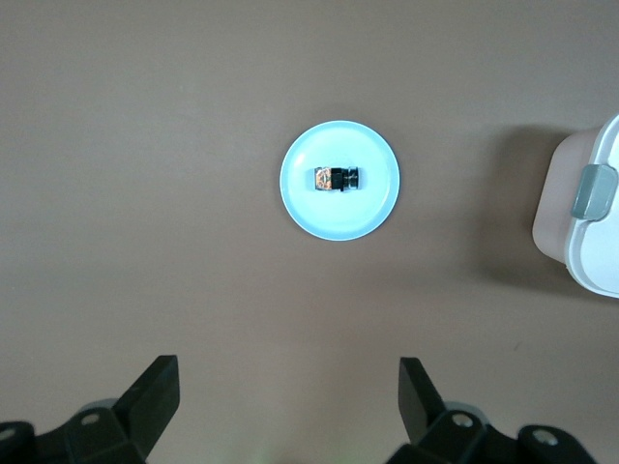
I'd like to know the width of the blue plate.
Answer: 7 in, roughly.
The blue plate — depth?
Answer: The depth is 24 in.
